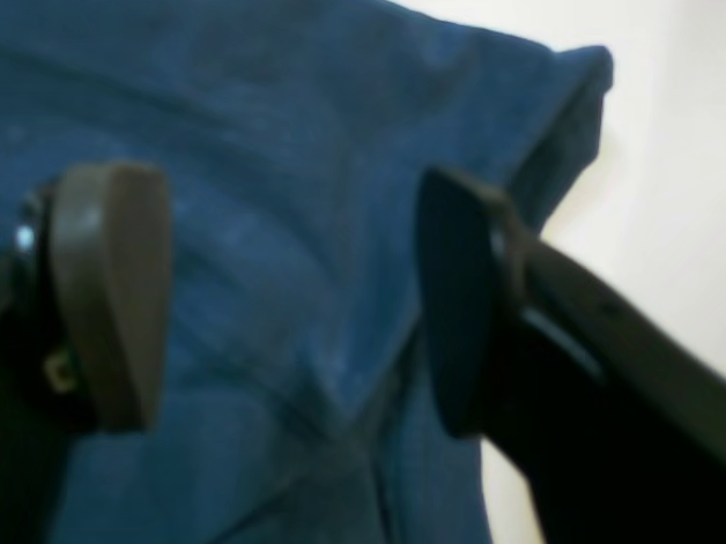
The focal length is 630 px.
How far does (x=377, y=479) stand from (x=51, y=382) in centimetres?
11.7

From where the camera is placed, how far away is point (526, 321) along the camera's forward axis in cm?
8.4

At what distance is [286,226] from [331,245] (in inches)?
0.54

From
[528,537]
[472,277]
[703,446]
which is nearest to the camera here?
[703,446]

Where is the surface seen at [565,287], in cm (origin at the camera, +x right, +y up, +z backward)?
(2.5, -0.2, -8.4)

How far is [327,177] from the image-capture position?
0.581 feet

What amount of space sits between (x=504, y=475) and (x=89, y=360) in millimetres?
146

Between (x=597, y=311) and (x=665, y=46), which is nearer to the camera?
(x=597, y=311)

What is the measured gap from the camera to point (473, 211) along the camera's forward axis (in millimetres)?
93

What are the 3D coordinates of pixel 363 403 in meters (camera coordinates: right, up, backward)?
(0.000, -0.036, -0.175)

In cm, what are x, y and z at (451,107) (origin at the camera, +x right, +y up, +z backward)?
(2.5, 4.8, -18.9)

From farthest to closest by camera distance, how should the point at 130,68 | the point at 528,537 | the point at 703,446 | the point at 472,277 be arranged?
the point at 528,537 > the point at 130,68 > the point at 472,277 > the point at 703,446

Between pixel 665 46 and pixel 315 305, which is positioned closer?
pixel 315 305

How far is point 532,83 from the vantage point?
194 mm

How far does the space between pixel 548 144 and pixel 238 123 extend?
9.4 cm

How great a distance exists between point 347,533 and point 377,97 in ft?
0.40

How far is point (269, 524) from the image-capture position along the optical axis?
6.65 inches

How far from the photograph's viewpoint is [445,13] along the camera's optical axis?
196mm

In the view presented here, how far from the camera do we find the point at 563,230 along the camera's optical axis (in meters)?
0.20

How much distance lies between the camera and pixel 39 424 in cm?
8.3

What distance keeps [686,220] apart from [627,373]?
17.0 centimetres

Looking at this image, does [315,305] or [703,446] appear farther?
[315,305]

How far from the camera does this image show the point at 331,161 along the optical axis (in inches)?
7.00
